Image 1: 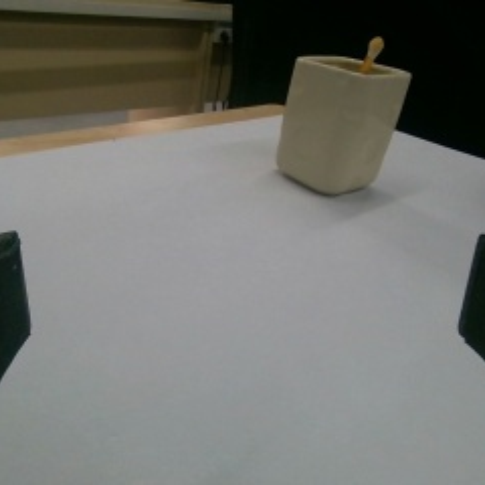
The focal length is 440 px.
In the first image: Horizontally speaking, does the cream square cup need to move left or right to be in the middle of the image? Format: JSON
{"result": "left"}
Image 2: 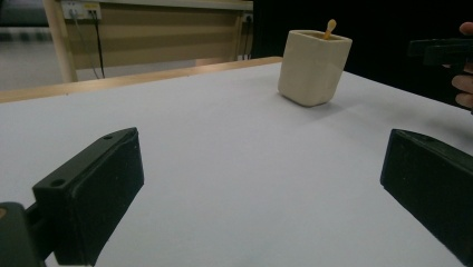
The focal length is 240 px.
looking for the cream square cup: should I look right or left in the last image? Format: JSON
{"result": "right"}
